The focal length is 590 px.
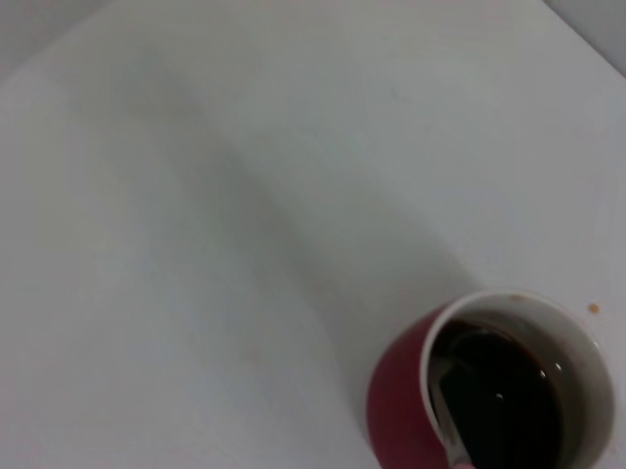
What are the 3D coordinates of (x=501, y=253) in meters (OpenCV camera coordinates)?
(0.106, 0.010, 0.347)

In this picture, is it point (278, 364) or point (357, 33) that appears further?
point (357, 33)

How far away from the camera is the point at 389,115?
14.96 inches

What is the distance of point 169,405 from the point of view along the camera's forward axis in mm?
285

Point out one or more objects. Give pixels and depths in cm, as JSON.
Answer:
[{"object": "red cup", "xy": [500, 392], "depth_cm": 29.0}]

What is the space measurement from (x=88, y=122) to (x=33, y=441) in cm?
17.6

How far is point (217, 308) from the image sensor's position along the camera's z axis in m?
0.31

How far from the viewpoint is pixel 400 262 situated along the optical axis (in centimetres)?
33.5

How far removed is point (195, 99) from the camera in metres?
0.36

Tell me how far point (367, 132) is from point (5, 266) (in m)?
0.22

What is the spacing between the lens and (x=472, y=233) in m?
0.35

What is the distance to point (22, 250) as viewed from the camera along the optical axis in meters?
0.31

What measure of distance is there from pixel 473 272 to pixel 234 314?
13.7cm

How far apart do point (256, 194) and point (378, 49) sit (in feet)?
0.47

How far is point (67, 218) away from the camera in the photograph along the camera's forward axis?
1.047ft

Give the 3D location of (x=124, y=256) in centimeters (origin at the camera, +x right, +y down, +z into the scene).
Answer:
(-10.3, 1.1, 31.4)

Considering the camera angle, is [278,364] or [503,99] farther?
[503,99]
